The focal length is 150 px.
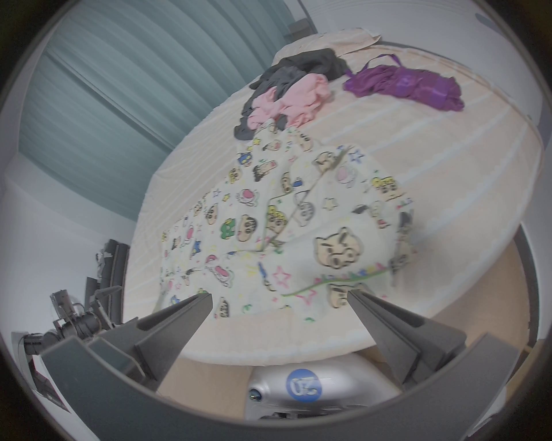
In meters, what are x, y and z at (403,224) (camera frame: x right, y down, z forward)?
(0.164, 0.005, 0.154)

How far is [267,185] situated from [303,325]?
0.798ft

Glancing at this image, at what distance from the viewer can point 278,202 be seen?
26.0cm

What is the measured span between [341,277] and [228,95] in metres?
1.64

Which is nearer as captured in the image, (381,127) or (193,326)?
(193,326)

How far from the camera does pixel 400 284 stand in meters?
0.13

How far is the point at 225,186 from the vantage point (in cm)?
36.6

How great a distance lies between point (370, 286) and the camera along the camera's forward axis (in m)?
0.14

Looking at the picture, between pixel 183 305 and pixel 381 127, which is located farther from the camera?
pixel 381 127

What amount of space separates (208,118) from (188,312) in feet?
4.11

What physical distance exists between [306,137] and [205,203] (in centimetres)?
30.2

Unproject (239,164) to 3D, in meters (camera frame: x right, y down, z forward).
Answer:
(-0.091, -0.143, 0.360)

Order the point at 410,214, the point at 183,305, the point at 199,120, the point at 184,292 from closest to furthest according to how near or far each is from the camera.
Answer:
the point at 183,305 < the point at 410,214 < the point at 184,292 < the point at 199,120

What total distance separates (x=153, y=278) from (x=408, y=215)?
2.339ft

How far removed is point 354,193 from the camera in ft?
0.65

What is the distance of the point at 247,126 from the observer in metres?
0.43

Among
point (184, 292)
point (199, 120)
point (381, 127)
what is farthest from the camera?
point (199, 120)

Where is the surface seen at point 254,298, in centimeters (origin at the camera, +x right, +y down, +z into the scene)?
(-3.2, 12.2, 21.4)

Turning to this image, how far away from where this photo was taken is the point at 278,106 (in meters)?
0.33

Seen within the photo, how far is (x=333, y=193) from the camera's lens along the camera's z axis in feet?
0.71

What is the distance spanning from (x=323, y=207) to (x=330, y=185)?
0.130 ft

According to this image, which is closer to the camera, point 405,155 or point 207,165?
point 405,155

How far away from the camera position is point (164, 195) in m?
0.67
